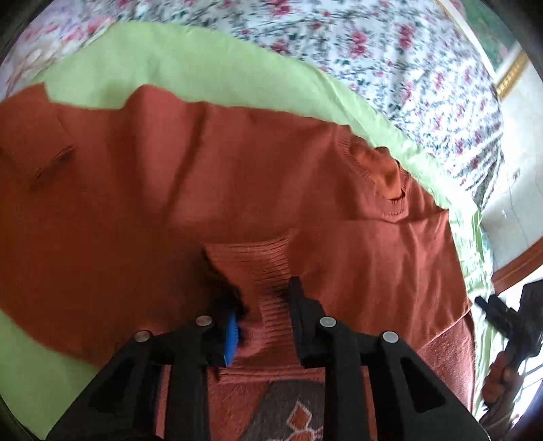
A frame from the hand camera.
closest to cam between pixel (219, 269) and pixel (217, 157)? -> pixel (219, 269)
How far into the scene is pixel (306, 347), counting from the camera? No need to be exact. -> 67 mm
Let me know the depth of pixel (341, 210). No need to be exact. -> 182 mm
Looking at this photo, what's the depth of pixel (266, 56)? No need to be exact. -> 229 mm
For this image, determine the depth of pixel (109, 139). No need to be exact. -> 108 mm
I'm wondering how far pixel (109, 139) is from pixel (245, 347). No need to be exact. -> 160 mm
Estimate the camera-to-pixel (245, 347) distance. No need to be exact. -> 92 mm
